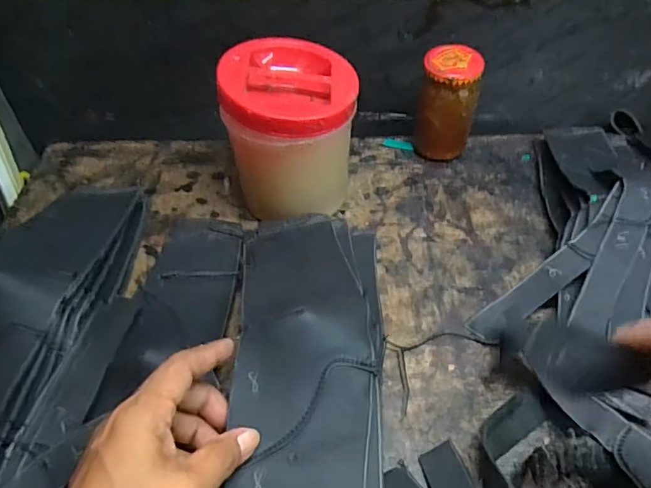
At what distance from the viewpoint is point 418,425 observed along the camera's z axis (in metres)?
0.37

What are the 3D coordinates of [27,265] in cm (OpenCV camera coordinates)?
(-22.3, 1.6, 38.0)

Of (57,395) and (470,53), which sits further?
(470,53)

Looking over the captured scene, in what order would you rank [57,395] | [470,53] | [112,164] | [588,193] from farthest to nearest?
1. [112,164]
2. [470,53]
3. [588,193]
4. [57,395]

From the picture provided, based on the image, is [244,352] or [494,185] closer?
[244,352]

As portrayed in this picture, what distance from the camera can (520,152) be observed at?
0.59m

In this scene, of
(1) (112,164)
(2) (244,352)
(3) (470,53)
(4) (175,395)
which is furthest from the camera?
(1) (112,164)

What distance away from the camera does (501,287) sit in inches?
17.99

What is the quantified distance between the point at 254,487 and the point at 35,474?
14.5cm

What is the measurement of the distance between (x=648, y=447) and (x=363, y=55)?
1.505 ft

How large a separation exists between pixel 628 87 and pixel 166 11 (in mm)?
543

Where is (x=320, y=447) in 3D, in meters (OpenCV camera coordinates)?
(-0.003, 0.117, 0.291)

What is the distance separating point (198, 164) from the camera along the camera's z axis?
58.2 centimetres

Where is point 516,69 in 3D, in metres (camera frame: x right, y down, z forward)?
(0.224, -0.204, 0.585)

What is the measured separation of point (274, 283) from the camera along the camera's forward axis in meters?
0.36

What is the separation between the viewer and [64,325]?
37.5cm

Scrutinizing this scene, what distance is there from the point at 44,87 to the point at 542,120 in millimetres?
621

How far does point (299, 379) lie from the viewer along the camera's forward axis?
30.4 cm

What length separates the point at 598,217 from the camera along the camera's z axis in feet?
1.40

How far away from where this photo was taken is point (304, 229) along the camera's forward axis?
462 mm

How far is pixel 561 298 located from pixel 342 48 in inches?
13.79

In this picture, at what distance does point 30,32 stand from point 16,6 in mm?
29
